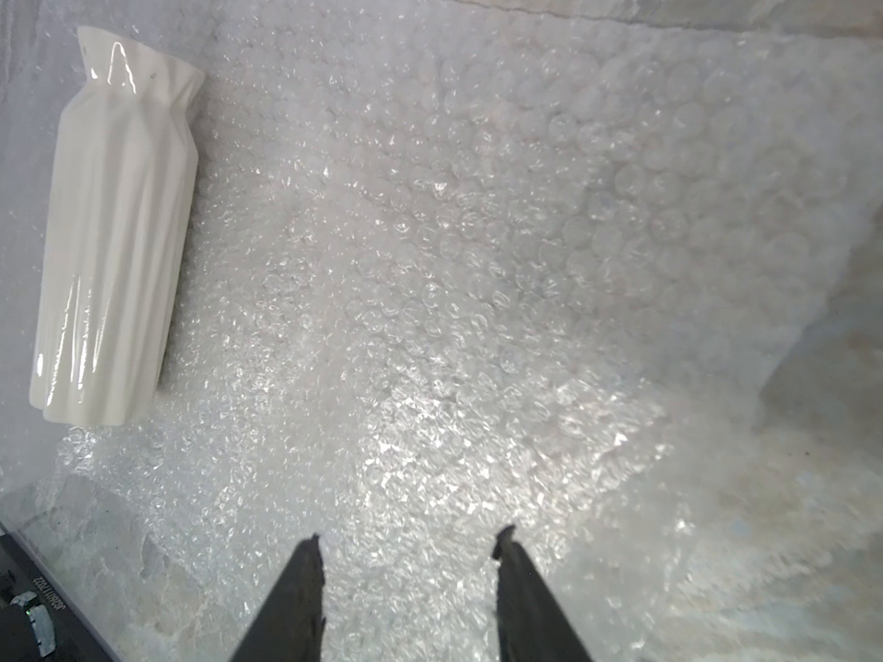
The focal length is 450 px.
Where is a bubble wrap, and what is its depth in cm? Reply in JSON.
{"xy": [526, 225], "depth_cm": 16.8}
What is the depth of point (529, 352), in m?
0.169
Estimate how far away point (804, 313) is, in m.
0.128
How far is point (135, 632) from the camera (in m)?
0.310
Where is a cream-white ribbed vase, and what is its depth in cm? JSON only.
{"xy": [125, 164], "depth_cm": 22.3}
